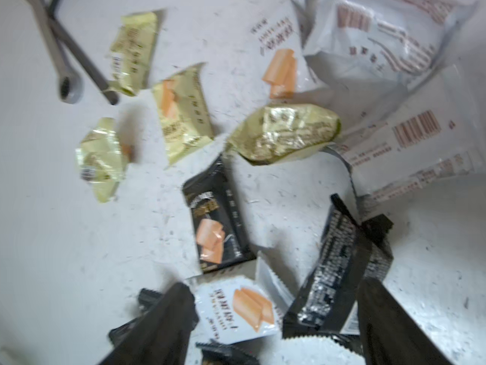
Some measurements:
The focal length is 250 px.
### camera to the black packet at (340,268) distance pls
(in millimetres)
135 mm

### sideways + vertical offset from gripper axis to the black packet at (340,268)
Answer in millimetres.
37 mm right, 23 mm down

